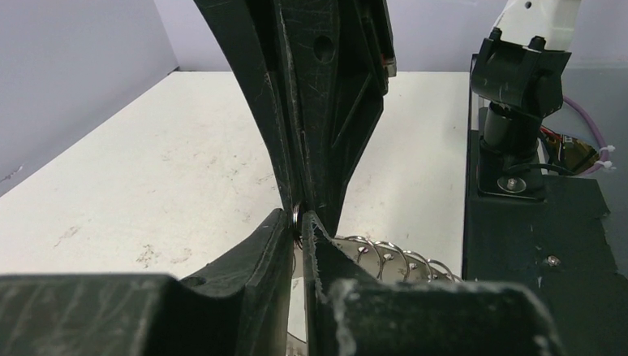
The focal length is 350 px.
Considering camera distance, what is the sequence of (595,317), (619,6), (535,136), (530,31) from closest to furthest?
1. (595,317)
2. (530,31)
3. (535,136)
4. (619,6)

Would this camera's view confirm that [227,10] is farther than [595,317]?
No

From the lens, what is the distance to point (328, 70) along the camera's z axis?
13.4 cm

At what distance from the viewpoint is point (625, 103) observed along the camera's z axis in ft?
1.719

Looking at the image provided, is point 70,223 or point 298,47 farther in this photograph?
point 70,223

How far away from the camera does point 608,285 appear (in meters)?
0.317

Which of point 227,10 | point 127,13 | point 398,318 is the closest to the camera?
point 398,318

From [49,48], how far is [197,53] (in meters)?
0.347

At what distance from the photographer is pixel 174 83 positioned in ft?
2.744

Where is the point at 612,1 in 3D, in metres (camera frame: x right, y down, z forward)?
(0.490, -0.290, 0.579)

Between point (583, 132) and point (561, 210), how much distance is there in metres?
0.173

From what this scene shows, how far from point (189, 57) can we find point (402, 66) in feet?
1.843

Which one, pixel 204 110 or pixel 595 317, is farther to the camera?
pixel 204 110

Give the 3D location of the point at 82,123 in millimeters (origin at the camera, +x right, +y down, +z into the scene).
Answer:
(-490, -116, 726)

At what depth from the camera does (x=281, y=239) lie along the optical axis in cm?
11.8

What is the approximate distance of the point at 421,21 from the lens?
689mm

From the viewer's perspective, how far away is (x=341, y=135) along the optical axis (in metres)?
0.158

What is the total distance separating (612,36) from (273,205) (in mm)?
653

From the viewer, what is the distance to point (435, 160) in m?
0.485

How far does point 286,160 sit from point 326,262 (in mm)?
69

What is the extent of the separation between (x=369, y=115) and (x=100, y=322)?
0.161 m

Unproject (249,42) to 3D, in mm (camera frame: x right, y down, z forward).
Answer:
(-25, -53, 136)

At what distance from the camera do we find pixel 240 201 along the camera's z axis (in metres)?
0.474
